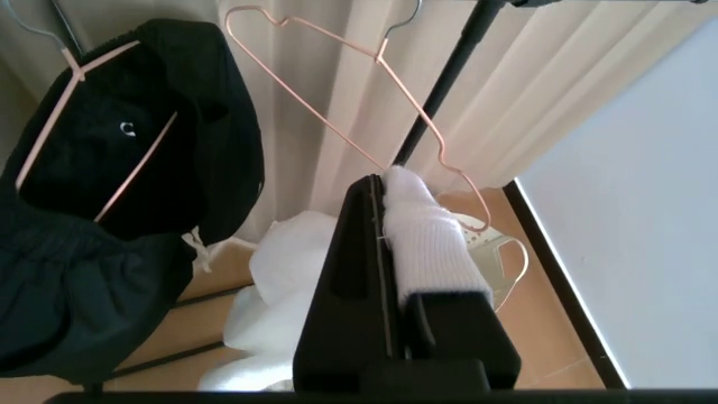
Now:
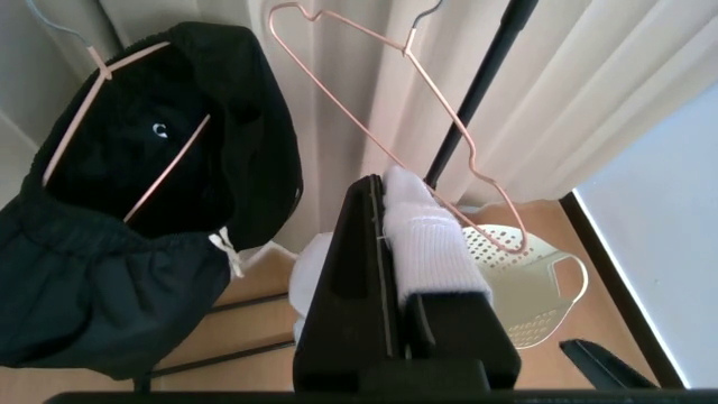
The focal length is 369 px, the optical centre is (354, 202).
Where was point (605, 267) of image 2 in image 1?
[541, 249]
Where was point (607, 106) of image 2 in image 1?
[545, 102]
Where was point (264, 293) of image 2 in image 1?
[224, 286]
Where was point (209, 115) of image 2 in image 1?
[176, 112]
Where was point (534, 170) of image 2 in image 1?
[481, 160]
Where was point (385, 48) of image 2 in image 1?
[343, 50]
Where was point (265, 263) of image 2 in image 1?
[223, 255]
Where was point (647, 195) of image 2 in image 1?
[578, 183]
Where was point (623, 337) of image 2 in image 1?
[557, 310]
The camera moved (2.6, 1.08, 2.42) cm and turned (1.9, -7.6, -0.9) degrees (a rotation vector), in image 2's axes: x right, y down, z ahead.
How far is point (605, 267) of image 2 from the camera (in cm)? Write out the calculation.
Same point in image 1: (541, 249)
Lens distortion: small
Without the rotation = (541, 249) rotated by (-1.9, 7.6, 0.9) degrees = (608, 270)
Parallax in x = 608 - 605 = 3 px, too small to triangulate
Depth by eye ≈ 148.6 cm
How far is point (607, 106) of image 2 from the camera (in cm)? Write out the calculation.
Same point in image 1: (545, 102)
Lens distortion: small
Without the rotation = (545, 102) rotated by (-1.9, 7.6, 0.9) degrees = (612, 111)
Parallax in x = 612 - 607 = 5 px, too small to triangulate
Depth by eye ≈ 103.8 cm
